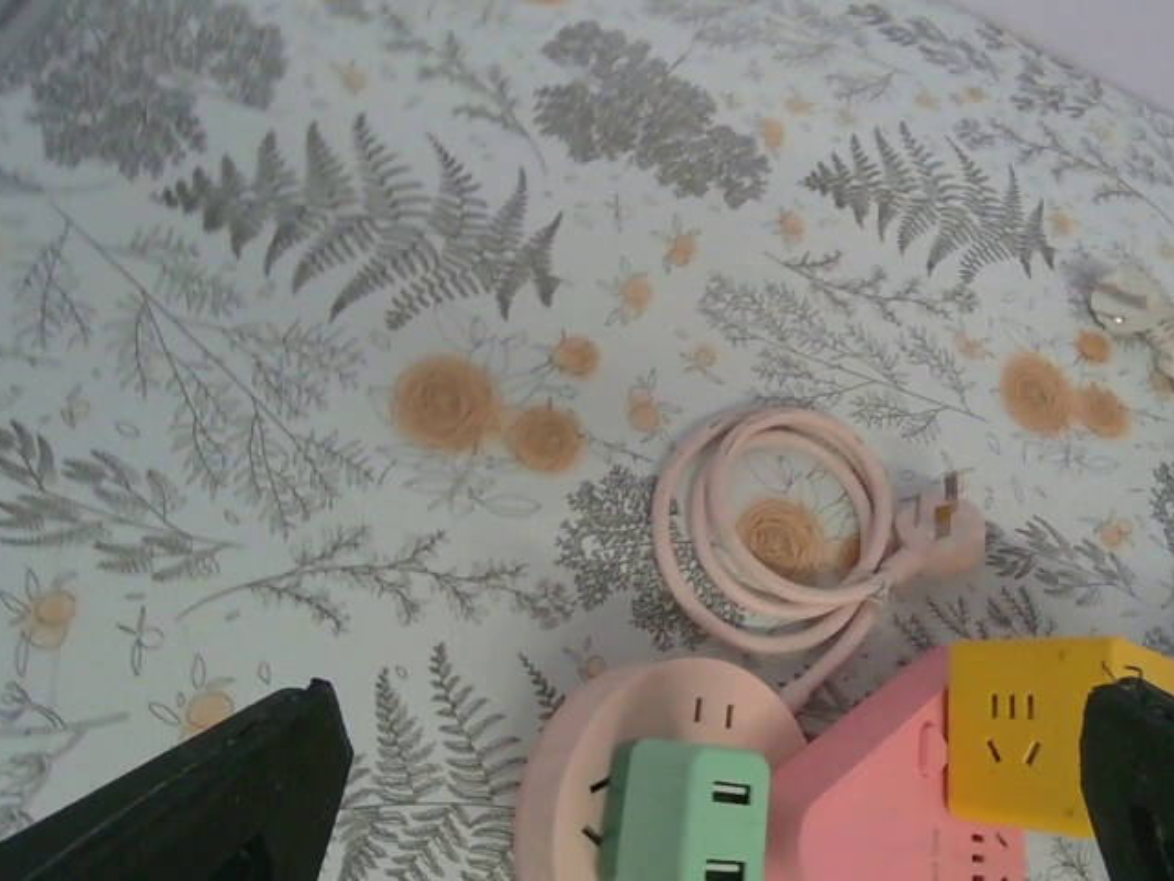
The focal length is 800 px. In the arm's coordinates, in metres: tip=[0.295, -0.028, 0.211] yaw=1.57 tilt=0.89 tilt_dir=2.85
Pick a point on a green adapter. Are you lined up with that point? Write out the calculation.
Green adapter: pixel (683, 834)
Spot straight below the gripper: (529, 757)
Offset right in the image ~ 0.032 m
Offset up in the image ~ -0.019 m
Image right, in the arm's axes = (cos(yaw), sin(yaw)) = (cos(1.57), sin(1.57)) = (0.001, 1.000)
Image up, in the arm's axes = (-sin(yaw), cos(yaw)) = (-1.000, 0.001)
Move = offset right * image right + offset up * image up = 0.032 * (0.001, 1.000) + (-0.019) * (-1.000, 0.001) = (0.019, 0.032) m
Goal = tip + move = (0.295, -0.028) + (0.019, 0.032) = (0.314, 0.004) m
Length of the move = sqrt(0.019**2 + 0.032**2) = 0.037 m
Lined up (within 0.02 m)? 0.037 >= 0.02, so no
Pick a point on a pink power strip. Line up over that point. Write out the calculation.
Pink power strip: pixel (861, 825)
Spot straight below the gripper: (529, 757)
Offset right in the image ~ 0.100 m
Offset up in the image ~ -0.020 m
Image right, in the arm's axes = (cos(yaw), sin(yaw)) = (cos(1.57), sin(1.57)) = (0.001, 1.000)
Image up, in the arm's axes = (-sin(yaw), cos(yaw)) = (-1.000, 0.001)
Move = offset right * image right + offset up * image up = 0.100 * (0.001, 1.000) + (-0.020) * (-1.000, 0.001) = (0.020, 0.100) m
Goal = tip + move = (0.295, -0.028) + (0.020, 0.100) = (0.315, 0.072) m
Length of the move = sqrt(0.020**2 + 0.100**2) = 0.102 m
Already lined up (within 0.02 m)? 0.102 >= 0.02, so no
